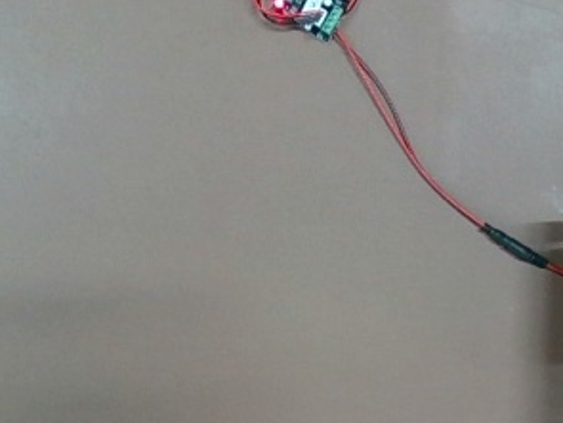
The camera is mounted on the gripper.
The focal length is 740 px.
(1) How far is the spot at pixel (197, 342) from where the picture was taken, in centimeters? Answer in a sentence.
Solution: From the viewpoint of this photo, the spot at pixel (197, 342) is 60.8 cm away.
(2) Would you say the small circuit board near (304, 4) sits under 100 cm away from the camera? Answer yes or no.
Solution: yes
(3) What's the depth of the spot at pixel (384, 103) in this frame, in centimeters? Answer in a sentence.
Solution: The spot at pixel (384, 103) appears at a camera distance of 58.3 cm.
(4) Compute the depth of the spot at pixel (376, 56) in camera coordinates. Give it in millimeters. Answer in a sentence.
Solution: The spot at pixel (376, 56) lies at roughly 581 mm from the camera.
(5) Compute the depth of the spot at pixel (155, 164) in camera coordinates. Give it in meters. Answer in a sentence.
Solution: The spot at pixel (155, 164) has a depth from the camera of 0.599 m.
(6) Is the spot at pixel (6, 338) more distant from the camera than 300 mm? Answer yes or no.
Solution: yes
